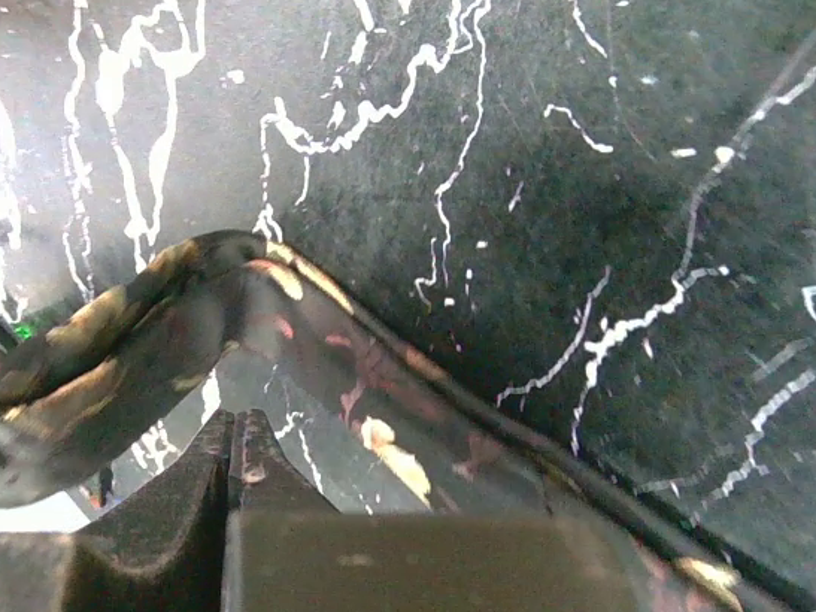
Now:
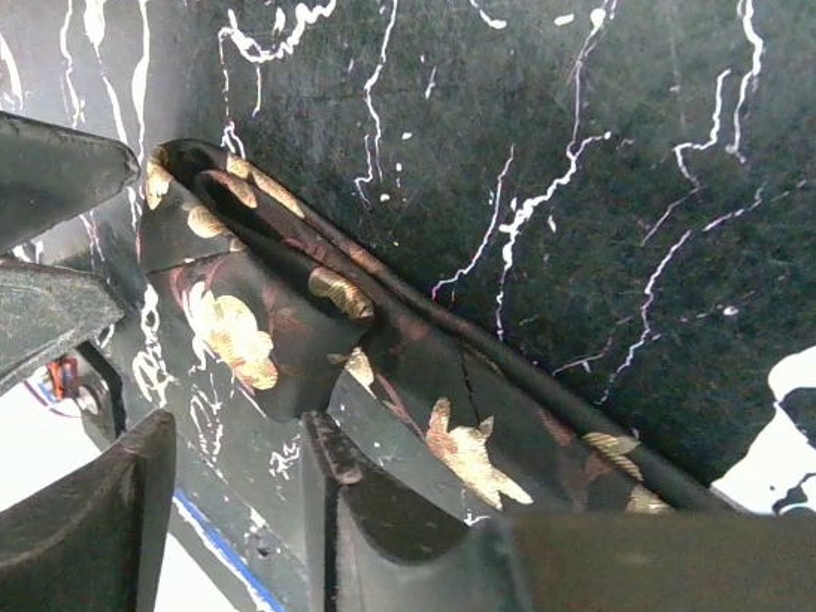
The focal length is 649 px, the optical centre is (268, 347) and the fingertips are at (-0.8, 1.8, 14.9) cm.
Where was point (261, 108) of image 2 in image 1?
[307, 198]
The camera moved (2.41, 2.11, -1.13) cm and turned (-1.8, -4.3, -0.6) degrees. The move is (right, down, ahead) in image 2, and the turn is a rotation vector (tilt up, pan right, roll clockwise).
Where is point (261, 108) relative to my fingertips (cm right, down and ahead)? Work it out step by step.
In image 1: (307, 198)
Lens distortion: small
Corrected for the turn = (307, 198) rotated by (1.8, 4.3, 0.6) degrees = (358, 176)
Shift in x = 358 − 261 = 97 px
Pixels from centre = 358 − 268 = 90 px
Depth = (focal length × move right − pixels from centre × move ahead) ÷ shift = (649 × 2.41 − 90 × (-1.13)) ÷ 97 = (1564.09 − (-101.7)) ÷ 97 = 1665.79 ÷ 97 = 17.2 cm
Right of the camera = (x − centre x) × depth ÷ focal length = (261 − 268) × 17.2 ÷ 649 = -0.2 cm
Down from the camera = (y − centre y) × depth ÷ focal length = (108 − 347) × 17.2 ÷ 649 = -6.3 cm
From the fingertips = (right, down, depth) − fingertips = (-0.2, -6.3, 17.2) − (-0.8, 1.8, 14.9) = (0.6, -8.1, 2.3) cm
Would closing now pinch that exact spot? no
